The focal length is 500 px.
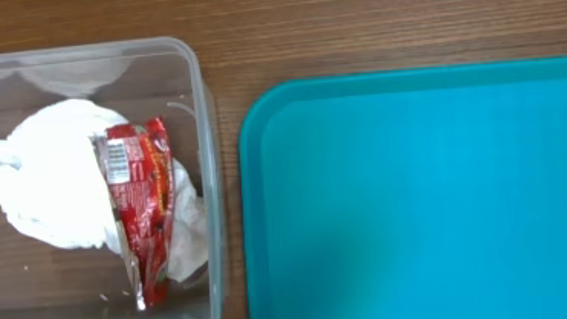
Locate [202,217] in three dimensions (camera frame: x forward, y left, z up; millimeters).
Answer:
(375, 61, -44)

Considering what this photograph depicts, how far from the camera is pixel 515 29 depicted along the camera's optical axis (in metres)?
0.384

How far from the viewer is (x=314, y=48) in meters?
0.395

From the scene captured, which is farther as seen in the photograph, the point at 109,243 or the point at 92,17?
the point at 92,17

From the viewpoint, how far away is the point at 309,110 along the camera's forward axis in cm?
38.7

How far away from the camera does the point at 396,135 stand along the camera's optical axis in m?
0.381

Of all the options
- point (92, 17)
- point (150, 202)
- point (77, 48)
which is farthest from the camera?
point (92, 17)

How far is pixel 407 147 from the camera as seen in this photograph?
1.246 feet

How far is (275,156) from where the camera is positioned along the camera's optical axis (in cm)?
38.7

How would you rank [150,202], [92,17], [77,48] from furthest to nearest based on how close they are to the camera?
[92,17] → [150,202] → [77,48]

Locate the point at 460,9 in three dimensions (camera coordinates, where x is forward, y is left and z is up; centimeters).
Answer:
(38.9, -13.9, 11.6)

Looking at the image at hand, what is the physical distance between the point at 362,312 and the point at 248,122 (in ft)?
0.554

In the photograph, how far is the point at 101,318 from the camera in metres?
0.368

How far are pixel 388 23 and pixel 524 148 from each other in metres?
0.142

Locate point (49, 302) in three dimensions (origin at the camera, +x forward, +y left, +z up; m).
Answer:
(0.395, 0.187, -0.115)

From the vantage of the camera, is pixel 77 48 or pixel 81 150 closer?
pixel 77 48

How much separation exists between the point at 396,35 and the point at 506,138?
0.115m

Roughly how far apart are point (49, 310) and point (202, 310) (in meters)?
0.134

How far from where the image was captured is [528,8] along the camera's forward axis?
384mm

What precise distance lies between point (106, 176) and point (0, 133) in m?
0.114

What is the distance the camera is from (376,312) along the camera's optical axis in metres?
0.372

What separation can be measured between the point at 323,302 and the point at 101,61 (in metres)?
0.232
